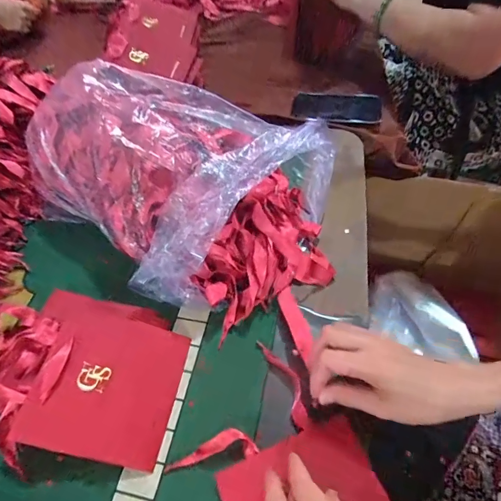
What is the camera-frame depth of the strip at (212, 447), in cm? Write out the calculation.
Edges: (164, 469), (259, 450)
Physical span across the view ≈ 9.6 cm
Apparent span = √((259 - 164)² + (469 - 450)²) = 97 px
Focal length ≈ 360 px
Depth = focal length · physical span / apparent span = 360 · 9.6 / 97 = 35.6 cm
